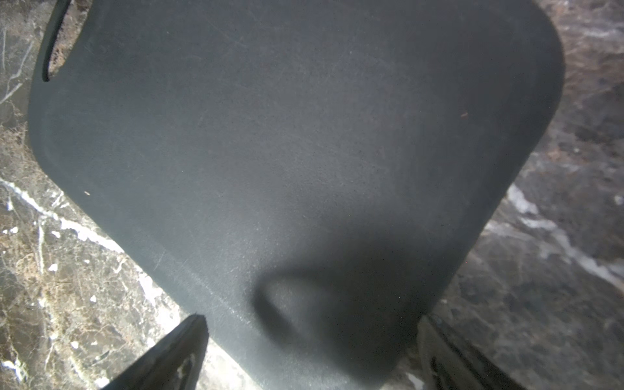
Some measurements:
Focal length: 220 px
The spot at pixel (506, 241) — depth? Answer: 9.0 cm
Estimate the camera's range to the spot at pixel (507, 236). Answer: 9.0 cm
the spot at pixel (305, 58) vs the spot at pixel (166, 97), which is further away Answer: The spot at pixel (166, 97)
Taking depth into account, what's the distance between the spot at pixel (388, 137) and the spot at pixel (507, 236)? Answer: 6.1 cm
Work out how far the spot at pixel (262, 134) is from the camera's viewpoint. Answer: 11.3 cm
